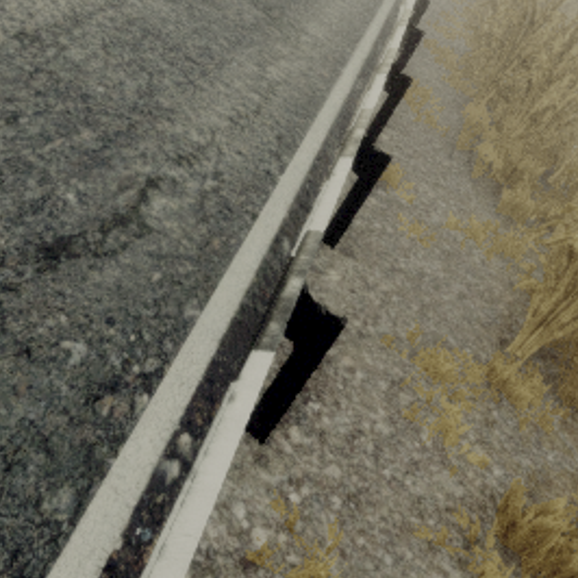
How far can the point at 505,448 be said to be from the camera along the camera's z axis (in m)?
4.72

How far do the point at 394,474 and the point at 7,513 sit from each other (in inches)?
82.9

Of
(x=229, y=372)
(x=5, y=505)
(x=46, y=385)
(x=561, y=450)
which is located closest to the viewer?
(x=5, y=505)

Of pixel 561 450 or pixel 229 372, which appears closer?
pixel 229 372

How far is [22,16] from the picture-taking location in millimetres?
5299

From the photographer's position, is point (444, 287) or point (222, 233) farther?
point (444, 287)

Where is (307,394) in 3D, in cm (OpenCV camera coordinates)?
(11, 57, 423)

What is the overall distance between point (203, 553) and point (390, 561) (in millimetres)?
998

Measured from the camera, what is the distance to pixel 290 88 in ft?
22.6

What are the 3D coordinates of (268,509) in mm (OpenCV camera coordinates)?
(-97, 1007, 3567)

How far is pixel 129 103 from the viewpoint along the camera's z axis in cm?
517

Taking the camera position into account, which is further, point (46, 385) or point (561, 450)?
point (561, 450)

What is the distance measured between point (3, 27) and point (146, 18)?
5.48 ft

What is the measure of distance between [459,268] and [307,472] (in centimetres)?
295

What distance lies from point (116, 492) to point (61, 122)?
2585 millimetres

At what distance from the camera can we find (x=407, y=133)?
7.96m

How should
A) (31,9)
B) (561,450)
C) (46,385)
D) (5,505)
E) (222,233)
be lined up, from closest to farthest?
(5,505)
(46,385)
(222,233)
(561,450)
(31,9)

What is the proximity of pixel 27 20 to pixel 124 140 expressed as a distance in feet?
4.97

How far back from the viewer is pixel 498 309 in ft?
19.6

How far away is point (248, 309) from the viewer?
4.34m

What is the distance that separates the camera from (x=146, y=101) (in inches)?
209

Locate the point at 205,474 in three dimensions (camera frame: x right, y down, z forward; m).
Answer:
(-0.26, 0.56, 2.34)

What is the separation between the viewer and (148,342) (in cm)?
372
